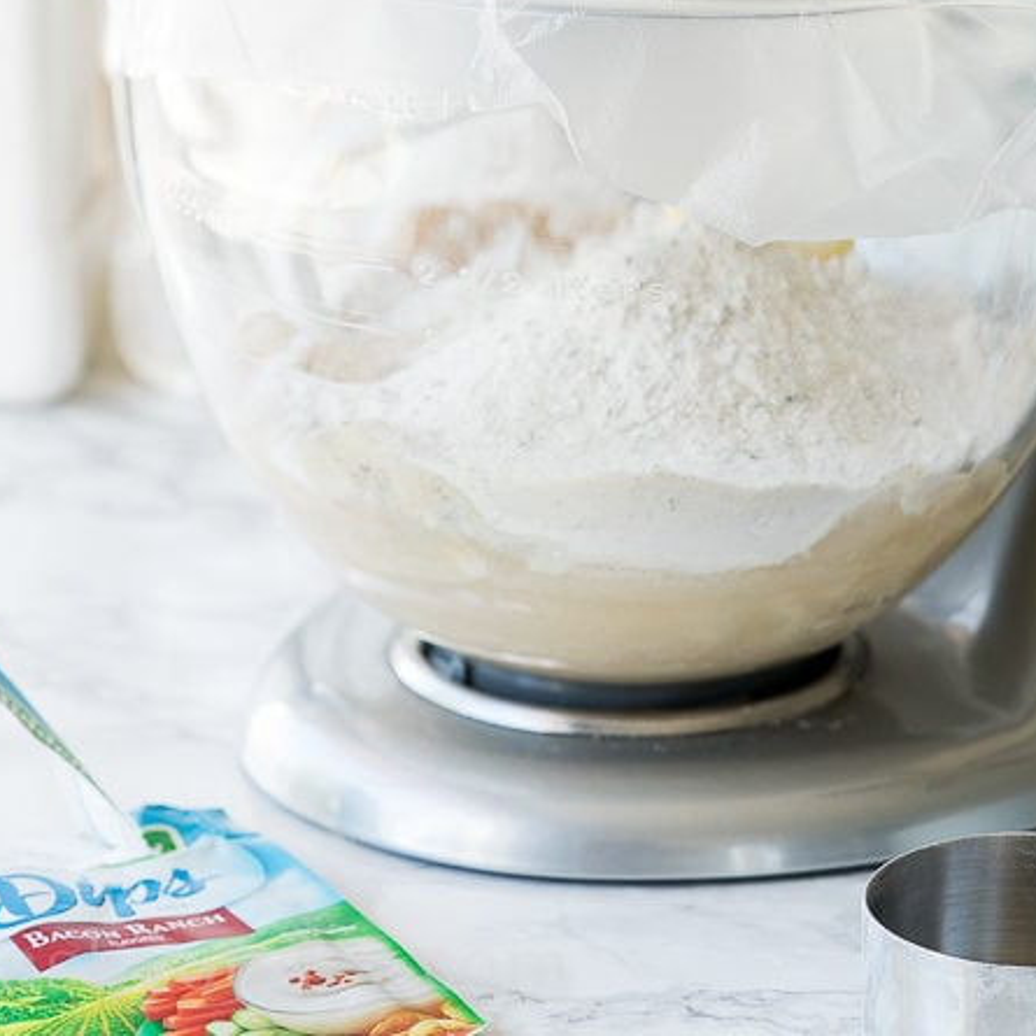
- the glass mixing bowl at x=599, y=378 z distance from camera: 1.053m.
